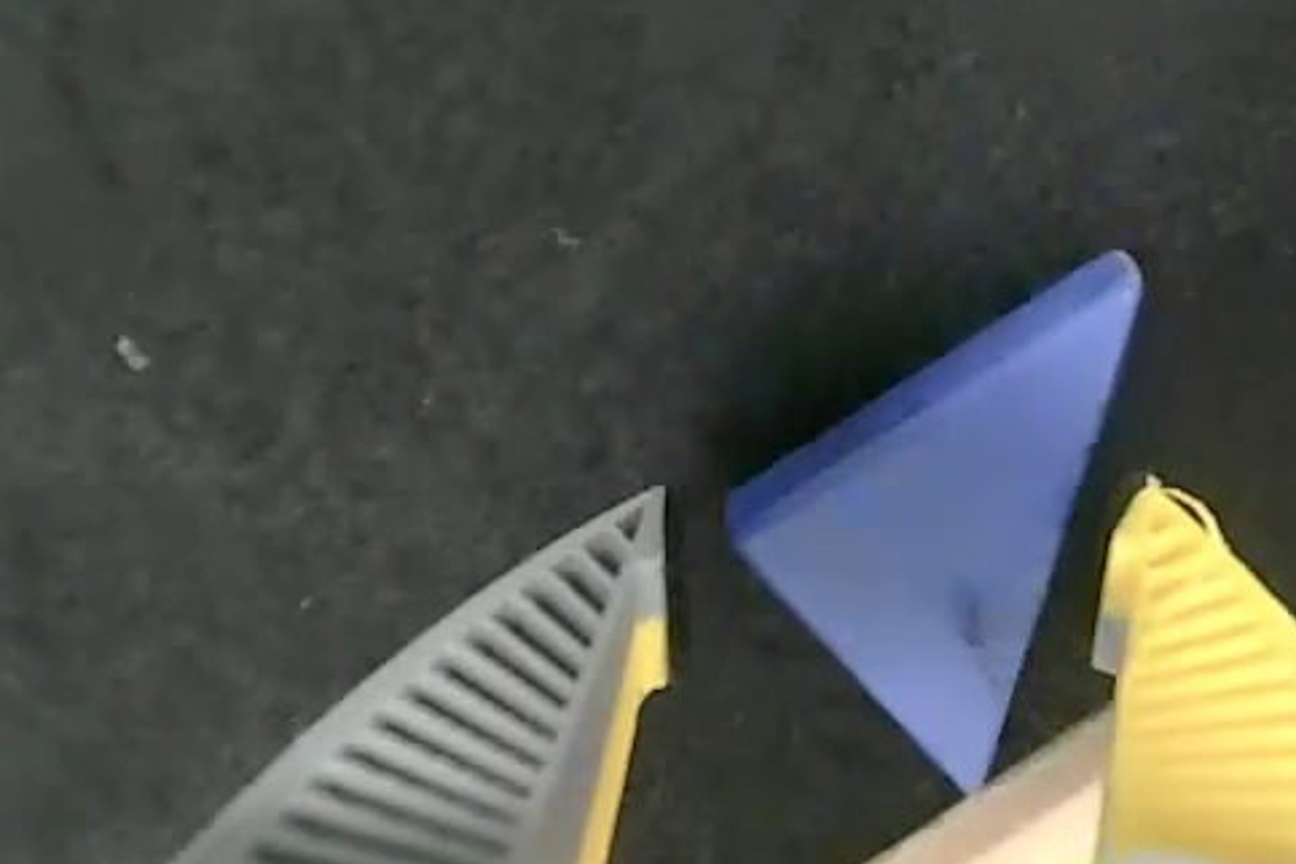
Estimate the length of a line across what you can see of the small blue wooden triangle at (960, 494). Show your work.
True size ≈ 2.7 cm
Opposite edges: (807, 444), (1062, 528)
Size in pixels = sqrt((1062 - 807)^2 + (528 - 444)^2) = 268 px
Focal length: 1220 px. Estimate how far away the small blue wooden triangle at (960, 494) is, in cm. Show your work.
Distance from the camera = focal length * true size / size in pixels = 1220 * 2.7 / 268 = 12.3 cm
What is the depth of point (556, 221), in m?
0.111
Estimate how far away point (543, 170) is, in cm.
10.8
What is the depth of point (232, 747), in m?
0.140
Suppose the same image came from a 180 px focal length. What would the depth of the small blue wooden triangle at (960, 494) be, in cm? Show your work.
Distance from the camera = focal length * true size / size in pixels = 180 * 2.7 / 268 = 1.8 cm
